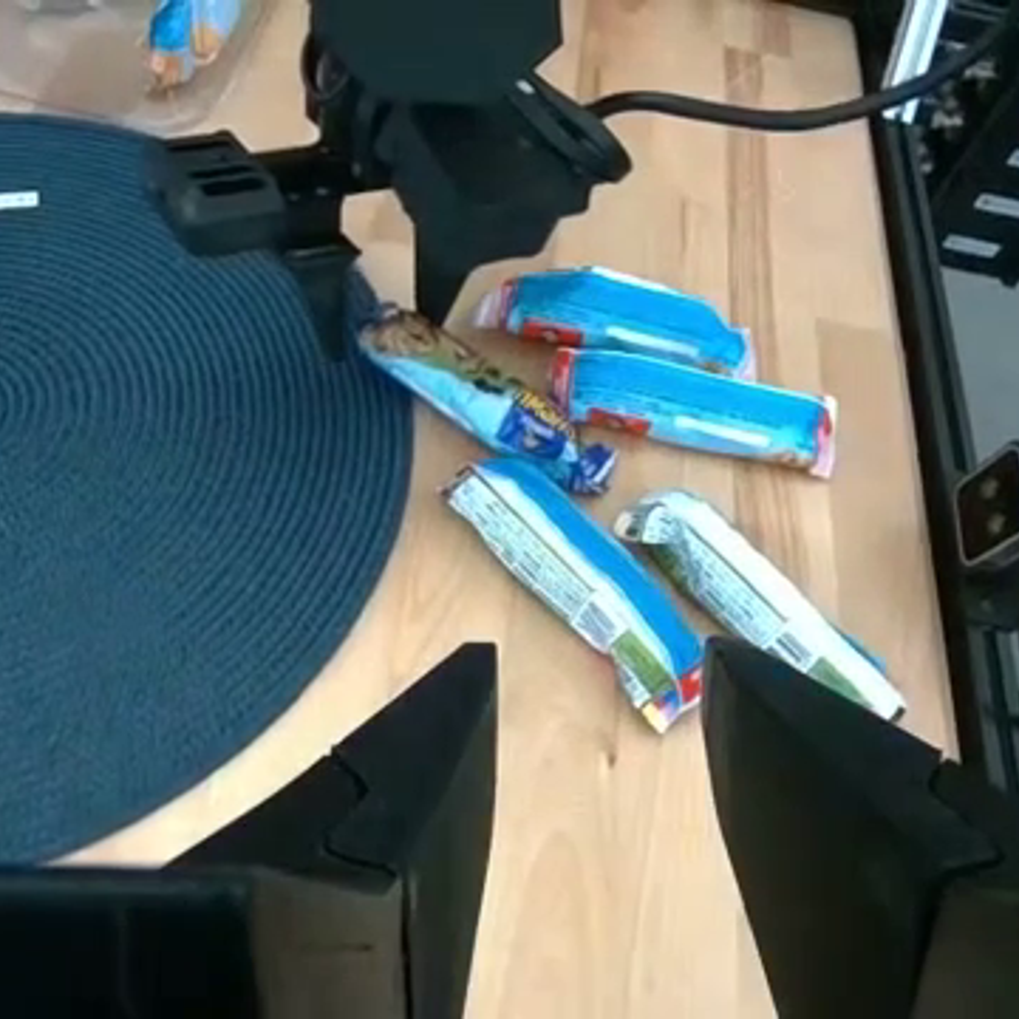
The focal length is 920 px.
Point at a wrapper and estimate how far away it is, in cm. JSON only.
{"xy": [556, 550], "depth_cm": 35.8}
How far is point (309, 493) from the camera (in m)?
0.381
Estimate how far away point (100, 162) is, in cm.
46.3
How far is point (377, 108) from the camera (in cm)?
30.6
